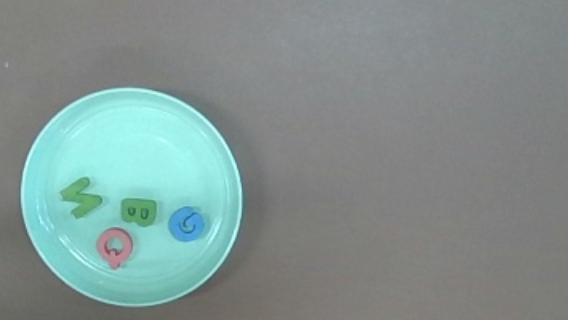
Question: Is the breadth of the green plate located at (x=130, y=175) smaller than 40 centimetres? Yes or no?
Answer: yes

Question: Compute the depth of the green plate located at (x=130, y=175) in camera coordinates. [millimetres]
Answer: 571 millimetres, roughly.

